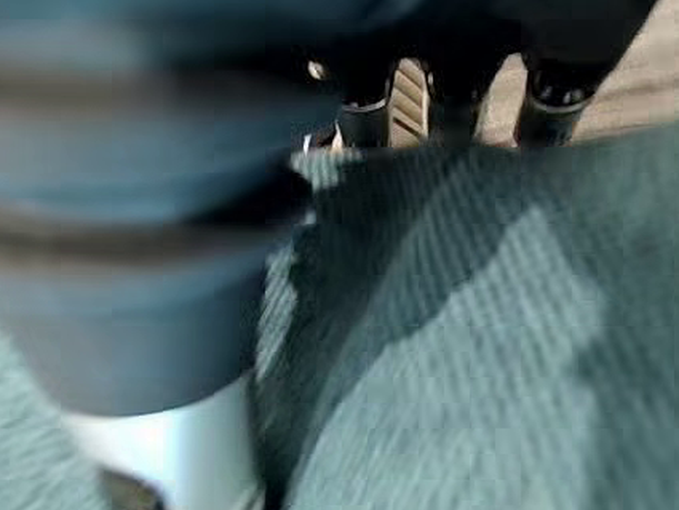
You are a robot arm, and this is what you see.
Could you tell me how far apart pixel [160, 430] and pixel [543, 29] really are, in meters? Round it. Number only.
0.08
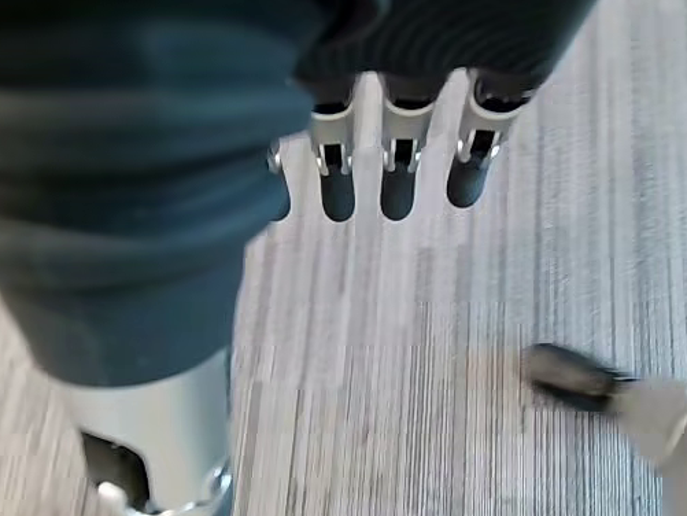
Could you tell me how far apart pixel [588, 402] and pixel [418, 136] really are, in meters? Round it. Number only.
0.54
